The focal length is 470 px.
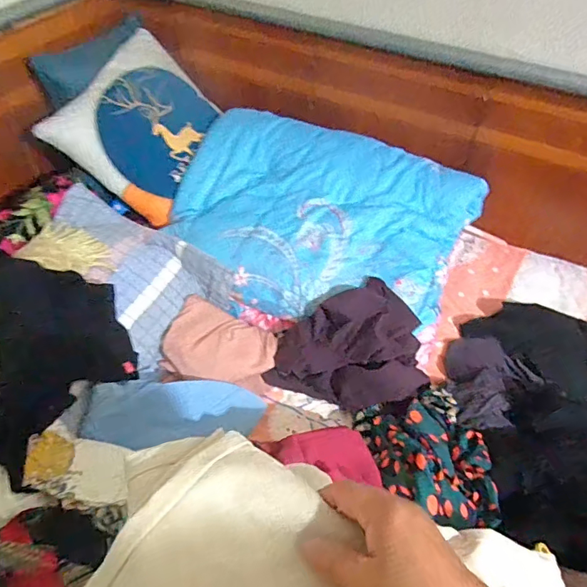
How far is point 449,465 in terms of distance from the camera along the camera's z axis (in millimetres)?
768

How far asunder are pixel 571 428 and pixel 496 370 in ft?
0.553

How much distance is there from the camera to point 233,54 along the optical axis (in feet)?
3.910

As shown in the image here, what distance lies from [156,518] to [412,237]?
799mm

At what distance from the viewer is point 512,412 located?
84.8 cm

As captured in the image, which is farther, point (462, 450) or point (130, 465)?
point (462, 450)

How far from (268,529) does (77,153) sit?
96.0cm

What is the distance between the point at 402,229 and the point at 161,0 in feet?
2.573

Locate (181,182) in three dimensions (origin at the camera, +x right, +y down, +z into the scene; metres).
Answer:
(-0.261, -0.258, 1.096)

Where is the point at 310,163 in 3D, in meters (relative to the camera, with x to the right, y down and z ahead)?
(0.039, -0.294, 1.065)

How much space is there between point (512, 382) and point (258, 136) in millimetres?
771

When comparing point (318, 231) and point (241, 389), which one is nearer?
point (241, 389)

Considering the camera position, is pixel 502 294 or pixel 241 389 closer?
pixel 241 389

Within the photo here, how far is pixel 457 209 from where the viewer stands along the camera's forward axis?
1.029 metres

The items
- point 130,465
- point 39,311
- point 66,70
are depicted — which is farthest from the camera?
point 66,70

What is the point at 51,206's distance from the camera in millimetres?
1019

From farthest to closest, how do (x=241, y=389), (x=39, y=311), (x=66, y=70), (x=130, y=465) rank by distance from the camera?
(x=66, y=70), (x=241, y=389), (x=39, y=311), (x=130, y=465)

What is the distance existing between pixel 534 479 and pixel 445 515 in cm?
15.8

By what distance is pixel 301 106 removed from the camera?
123.5cm

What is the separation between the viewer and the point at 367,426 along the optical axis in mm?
862

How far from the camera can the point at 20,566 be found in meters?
0.601

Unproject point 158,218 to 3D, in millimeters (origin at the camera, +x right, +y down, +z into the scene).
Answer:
(-313, -174, 1093)

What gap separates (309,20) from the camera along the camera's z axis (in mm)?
1096
